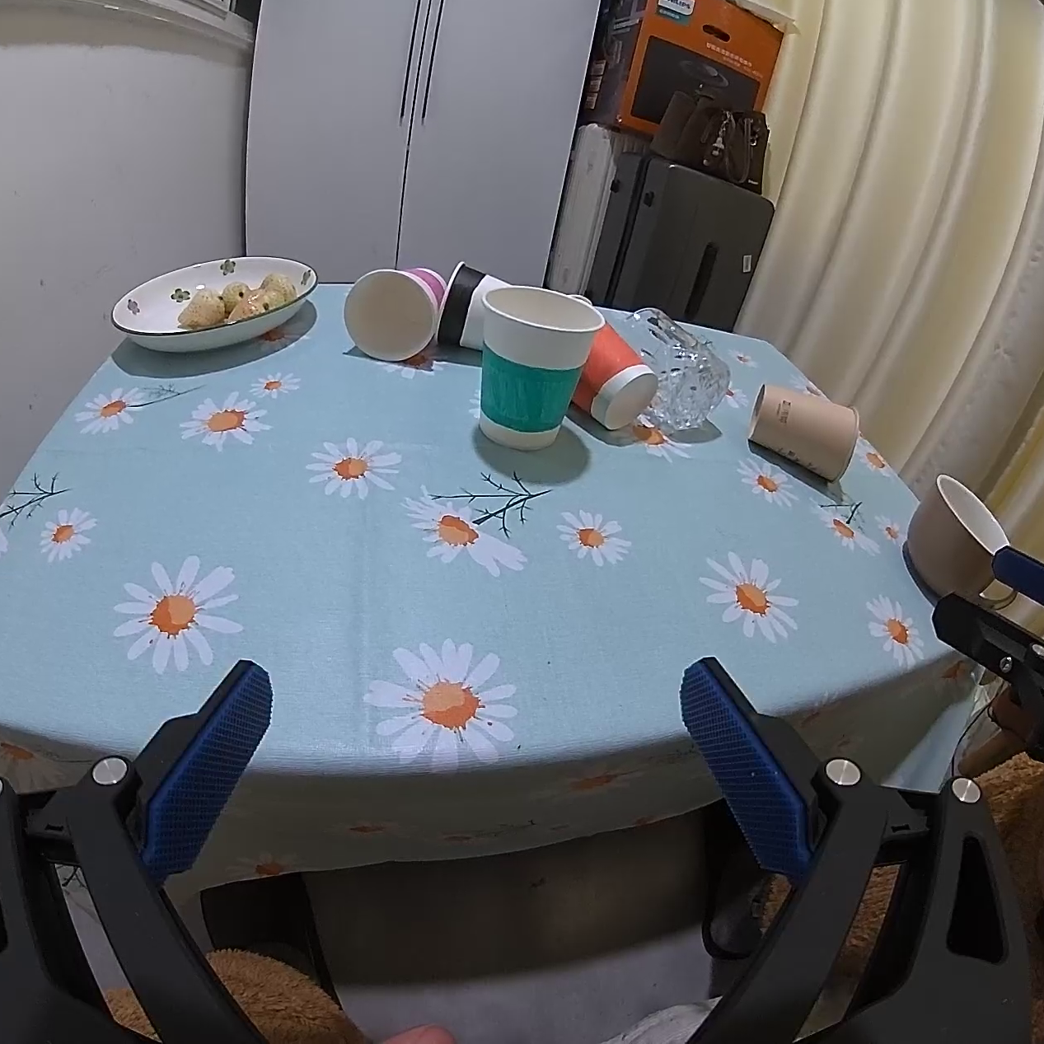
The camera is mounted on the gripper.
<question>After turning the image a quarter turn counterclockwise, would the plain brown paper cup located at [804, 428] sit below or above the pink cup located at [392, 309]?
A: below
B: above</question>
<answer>B</answer>
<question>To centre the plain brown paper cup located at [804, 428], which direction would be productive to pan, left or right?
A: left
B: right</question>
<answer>B</answer>
